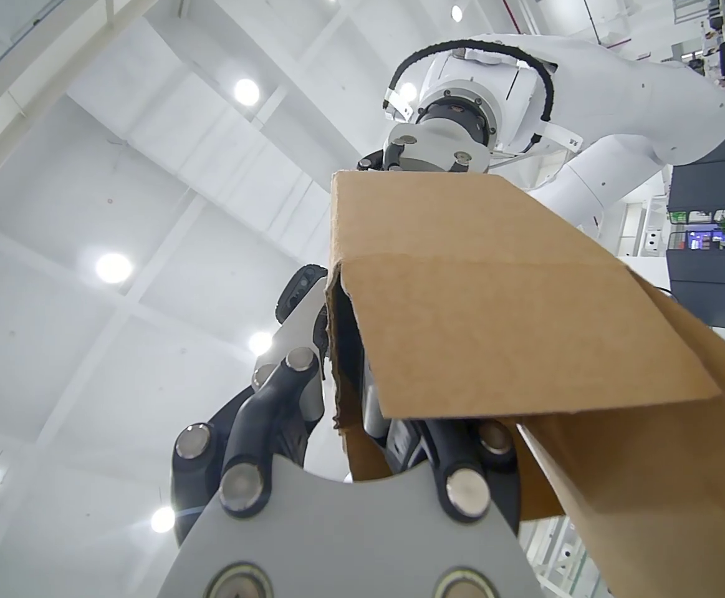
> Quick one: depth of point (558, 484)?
91 mm
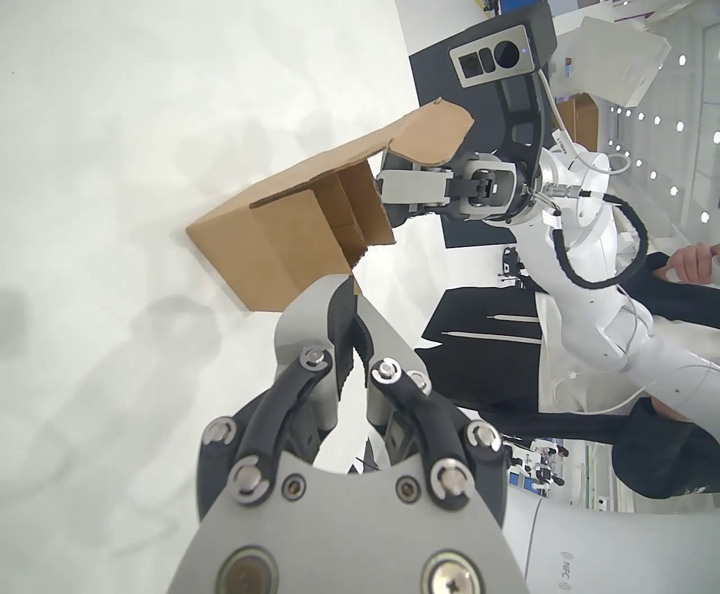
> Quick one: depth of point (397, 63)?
430 mm
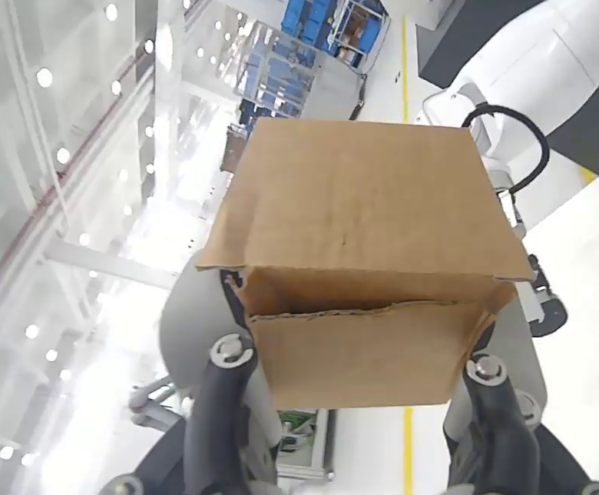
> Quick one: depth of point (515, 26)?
345 mm
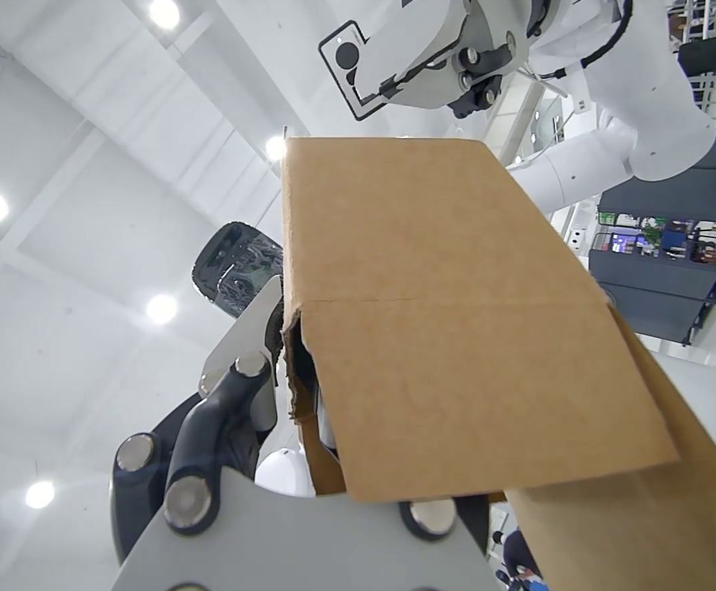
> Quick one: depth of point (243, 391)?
80 mm
